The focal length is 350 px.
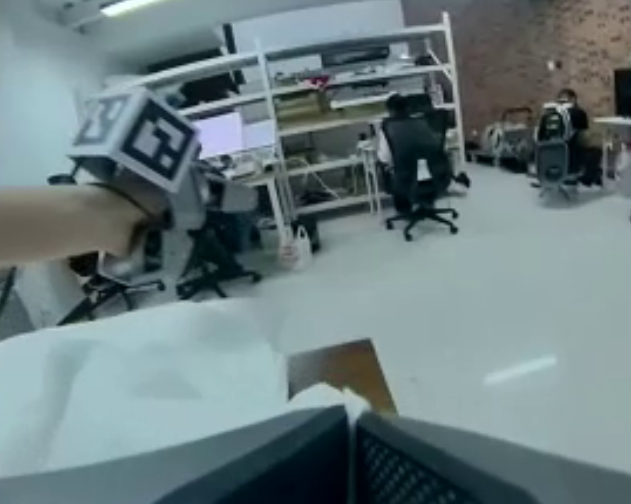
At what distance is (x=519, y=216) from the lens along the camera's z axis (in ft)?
8.945

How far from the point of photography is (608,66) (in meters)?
2.765

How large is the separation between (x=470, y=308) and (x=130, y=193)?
1.775m

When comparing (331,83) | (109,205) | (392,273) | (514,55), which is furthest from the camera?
(514,55)

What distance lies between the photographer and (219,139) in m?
3.029

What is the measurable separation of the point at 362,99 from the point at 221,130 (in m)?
1.399

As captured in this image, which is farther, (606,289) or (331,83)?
(331,83)

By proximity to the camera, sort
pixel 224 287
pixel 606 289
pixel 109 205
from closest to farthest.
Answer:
1. pixel 109 205
2. pixel 606 289
3. pixel 224 287

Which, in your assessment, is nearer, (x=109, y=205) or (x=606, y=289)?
(x=109, y=205)

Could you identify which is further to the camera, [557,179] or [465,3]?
[465,3]

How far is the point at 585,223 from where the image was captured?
2.294m

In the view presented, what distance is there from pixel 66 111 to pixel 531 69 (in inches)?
224.28

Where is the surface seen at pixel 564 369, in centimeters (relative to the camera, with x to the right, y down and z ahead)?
(98.4, 48.3, 118.4)

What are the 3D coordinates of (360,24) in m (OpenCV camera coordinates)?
(0.749, -4.110, 5.629)

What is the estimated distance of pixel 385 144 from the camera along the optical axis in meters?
2.656

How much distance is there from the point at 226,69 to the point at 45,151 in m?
1.930

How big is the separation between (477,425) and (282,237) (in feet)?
6.340

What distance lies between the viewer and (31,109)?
8.139 feet

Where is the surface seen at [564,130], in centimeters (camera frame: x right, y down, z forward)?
(233.3, -114.7, 275.0)

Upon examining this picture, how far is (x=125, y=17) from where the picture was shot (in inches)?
129.71

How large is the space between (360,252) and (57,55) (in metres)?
3.525

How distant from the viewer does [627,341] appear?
1.177 metres

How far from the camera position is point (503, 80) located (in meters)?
4.777
